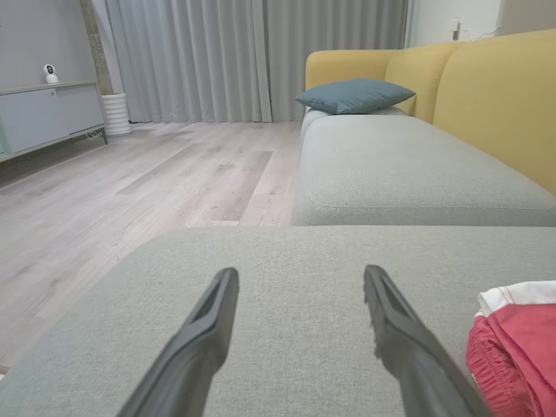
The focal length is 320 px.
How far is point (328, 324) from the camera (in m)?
0.284
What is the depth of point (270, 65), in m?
3.393
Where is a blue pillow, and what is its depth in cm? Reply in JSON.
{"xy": [361, 95], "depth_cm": 160.1}
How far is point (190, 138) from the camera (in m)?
2.856
